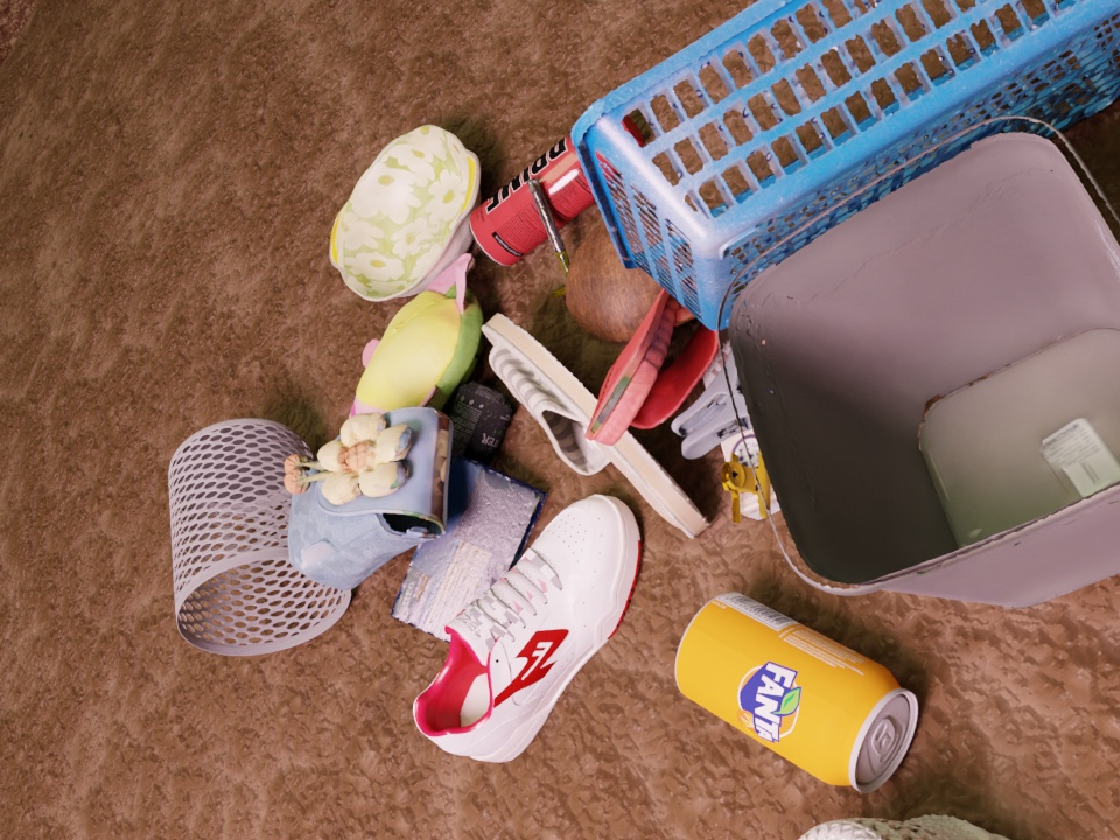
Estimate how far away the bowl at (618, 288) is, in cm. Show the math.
Opposite edges: (580, 224), (650, 308)
Actual span across the view ≈ 9.2 cm
Span in pixels = √((650 - 580)² + (308 - 224)²) = 109 px
Focal length ≈ 1070 px
Distance from the camera = focal length · actual span / span in pixels = 1070 · 9.2 / 109 = 90.3 cm
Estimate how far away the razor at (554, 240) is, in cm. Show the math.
Opposite edges: (536, 178), (564, 294)
Actual span across the view ≈ 10.5 cm
Span in pixels = √((564 - 536)² + (294 - 178)²) = 119 px
Distance from the camera = focal length · actual span / span in pixels = 1070 · 10.5 / 119 = 94.4 cm
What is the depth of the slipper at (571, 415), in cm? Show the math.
Opposite edges: (483, 325), (691, 537)
Actual span across the view ≈ 23.5 cm
Span in pixels = √((691 - 483)² + (537 - 325)²) = 297 px
Distance from the camera = focal length · actual span / span in pixels = 1070 · 23.5 / 297 = 84.7 cm
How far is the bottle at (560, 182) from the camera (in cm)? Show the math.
Opposite edges: (481, 249), (644, 118)
Actual span across the view ≈ 19.0 cm
Span in pixels = √((644 - 481)² + (249 - 118)²) = 209 px
Distance from the camera = focal length · actual span / span in pixels = 1070 · 19.0 / 209 = 97.3 cm
